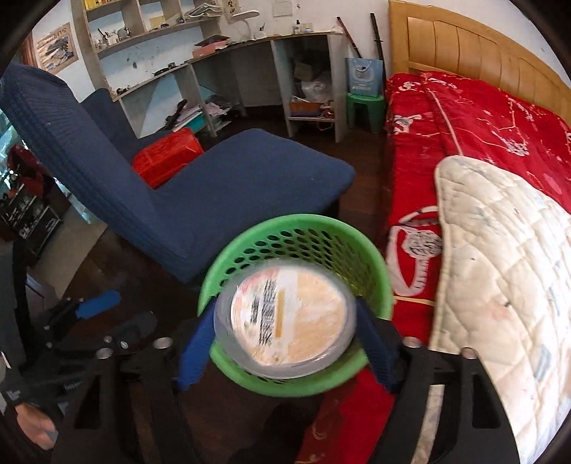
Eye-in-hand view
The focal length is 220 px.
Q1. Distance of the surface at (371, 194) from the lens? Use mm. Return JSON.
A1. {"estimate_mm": 1004}

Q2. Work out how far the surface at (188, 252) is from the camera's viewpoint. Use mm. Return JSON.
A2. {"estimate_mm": 352}

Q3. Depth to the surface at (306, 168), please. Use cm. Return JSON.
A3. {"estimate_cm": 46.3}

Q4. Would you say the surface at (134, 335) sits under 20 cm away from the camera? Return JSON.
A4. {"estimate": true}

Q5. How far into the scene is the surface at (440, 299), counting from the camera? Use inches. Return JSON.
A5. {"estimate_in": 7.4}

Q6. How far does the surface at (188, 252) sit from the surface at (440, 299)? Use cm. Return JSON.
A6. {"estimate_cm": 37.3}

